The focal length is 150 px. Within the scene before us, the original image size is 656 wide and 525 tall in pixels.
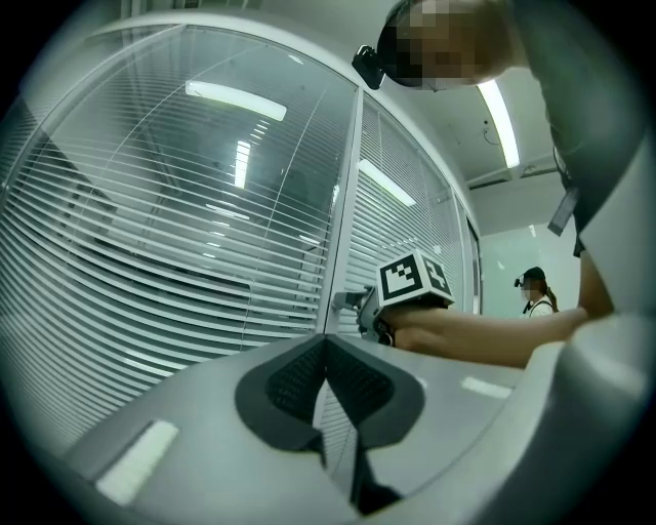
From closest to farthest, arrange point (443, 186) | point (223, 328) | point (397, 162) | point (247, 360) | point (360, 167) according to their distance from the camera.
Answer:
1. point (247, 360)
2. point (223, 328)
3. point (360, 167)
4. point (397, 162)
5. point (443, 186)

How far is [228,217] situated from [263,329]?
23.4 centimetres

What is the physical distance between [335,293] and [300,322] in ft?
0.330

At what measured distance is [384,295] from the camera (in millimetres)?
188

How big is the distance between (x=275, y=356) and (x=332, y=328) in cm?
27.9

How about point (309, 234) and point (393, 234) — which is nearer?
point (309, 234)

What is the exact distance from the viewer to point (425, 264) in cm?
17.7

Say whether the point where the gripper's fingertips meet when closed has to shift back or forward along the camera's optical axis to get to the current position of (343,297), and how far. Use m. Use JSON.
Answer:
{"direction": "forward", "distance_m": 0.167}

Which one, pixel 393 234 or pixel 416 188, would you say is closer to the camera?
pixel 393 234

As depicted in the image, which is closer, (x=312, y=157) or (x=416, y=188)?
(x=312, y=157)

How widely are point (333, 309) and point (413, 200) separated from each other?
669mm

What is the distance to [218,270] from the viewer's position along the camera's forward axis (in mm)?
254

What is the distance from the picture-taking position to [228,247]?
26.8 centimetres

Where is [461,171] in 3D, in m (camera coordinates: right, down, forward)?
(2.180, -1.458, 1.840)

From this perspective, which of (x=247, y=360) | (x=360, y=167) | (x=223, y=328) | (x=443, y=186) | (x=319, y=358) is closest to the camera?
(x=247, y=360)

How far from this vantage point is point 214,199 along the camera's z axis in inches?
10.02

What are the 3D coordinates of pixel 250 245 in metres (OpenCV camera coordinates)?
(-0.153, -0.031, 0.287)

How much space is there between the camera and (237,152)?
285mm

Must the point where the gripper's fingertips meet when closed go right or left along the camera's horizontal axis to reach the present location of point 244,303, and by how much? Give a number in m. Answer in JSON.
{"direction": "left", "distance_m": 0.168}

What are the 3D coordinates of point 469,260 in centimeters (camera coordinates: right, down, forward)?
(134.9, -0.1, 116.6)

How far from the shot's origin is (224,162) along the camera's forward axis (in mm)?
269

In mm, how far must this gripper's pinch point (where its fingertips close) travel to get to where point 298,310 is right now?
234

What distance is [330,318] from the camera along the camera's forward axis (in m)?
0.330

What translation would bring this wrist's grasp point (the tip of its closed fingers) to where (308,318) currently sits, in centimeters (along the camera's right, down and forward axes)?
(-5.3, 7.5, 22.3)

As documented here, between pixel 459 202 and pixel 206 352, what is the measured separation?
2.103 m

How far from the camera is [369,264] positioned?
449 millimetres

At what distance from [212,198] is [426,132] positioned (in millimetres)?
1930
